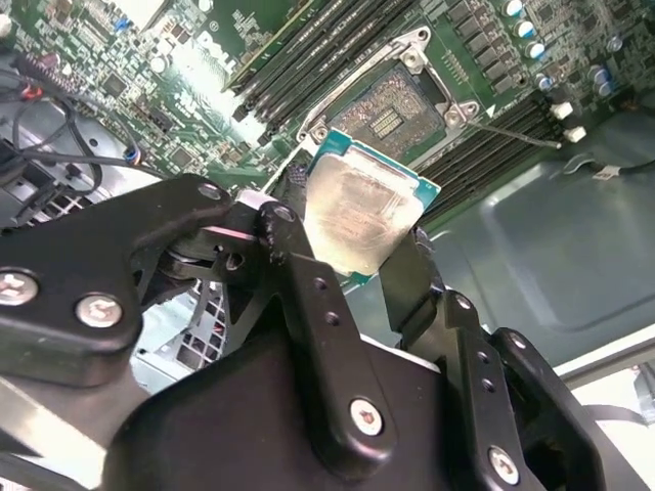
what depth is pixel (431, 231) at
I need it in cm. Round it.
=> approximately 31 cm
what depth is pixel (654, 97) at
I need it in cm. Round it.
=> approximately 24 cm
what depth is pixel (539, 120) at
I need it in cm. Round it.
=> approximately 26 cm
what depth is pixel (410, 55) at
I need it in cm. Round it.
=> approximately 23 cm
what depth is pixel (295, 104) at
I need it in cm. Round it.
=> approximately 26 cm
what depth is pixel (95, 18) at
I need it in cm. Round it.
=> approximately 23 cm
